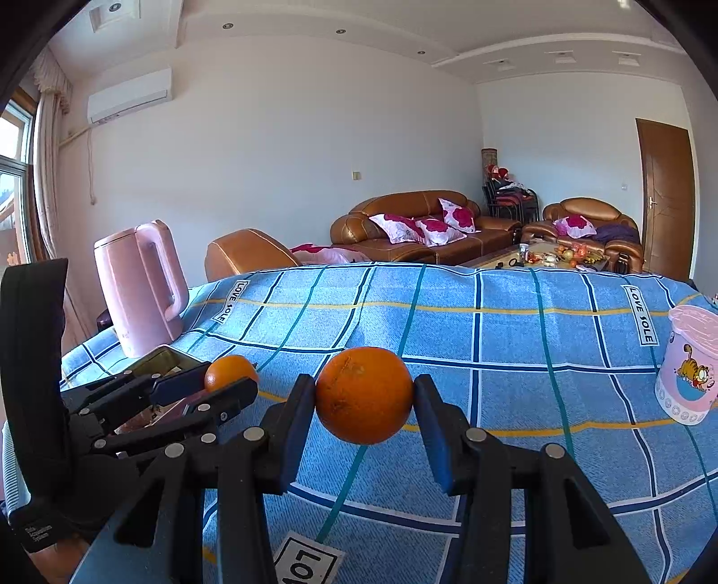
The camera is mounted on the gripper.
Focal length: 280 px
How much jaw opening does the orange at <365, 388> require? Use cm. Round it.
Best guess: 4 cm.

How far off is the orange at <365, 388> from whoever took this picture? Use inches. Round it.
The depth is 4 in.

